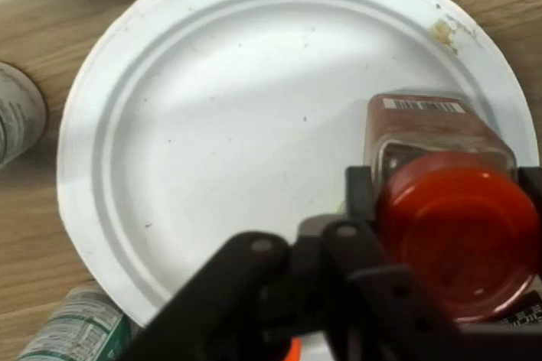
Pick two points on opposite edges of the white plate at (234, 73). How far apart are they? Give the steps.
True size ~ 20.0 cm
Edges: (58, 192), (474, 22)
Apparent size = sqrt((474 - 58)**2 + (192 - 22)**2) = 449 px
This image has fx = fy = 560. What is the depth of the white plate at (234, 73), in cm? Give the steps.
Distance = focal length * true size / apparent size = 560 * 20.0 / 449 = 24.9 cm
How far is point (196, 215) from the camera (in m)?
0.282
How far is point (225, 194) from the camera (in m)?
0.278
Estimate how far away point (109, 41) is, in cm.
23.2
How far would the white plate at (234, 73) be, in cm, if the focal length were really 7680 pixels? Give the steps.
Distance = focal length * true size / apparent size = 7680 * 20.0 / 449 = 342.1 cm
